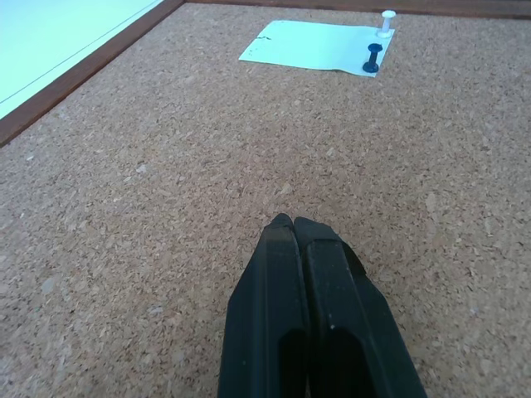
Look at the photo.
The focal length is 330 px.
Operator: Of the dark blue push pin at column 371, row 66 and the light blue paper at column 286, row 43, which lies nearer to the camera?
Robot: The dark blue push pin
